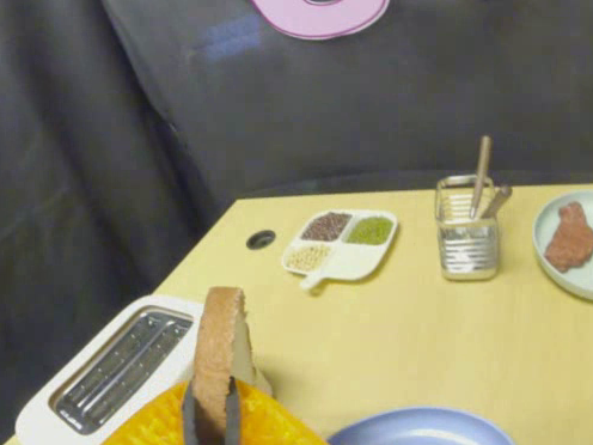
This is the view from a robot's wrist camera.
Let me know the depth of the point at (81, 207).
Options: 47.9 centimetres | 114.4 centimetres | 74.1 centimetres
74.1 centimetres

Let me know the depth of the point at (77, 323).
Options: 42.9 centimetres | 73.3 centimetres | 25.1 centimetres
73.3 centimetres

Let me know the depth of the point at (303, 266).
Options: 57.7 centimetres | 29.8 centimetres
57.7 centimetres

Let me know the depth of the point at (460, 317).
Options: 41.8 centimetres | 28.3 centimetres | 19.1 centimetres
41.8 centimetres

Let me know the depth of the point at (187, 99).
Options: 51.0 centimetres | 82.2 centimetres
82.2 centimetres

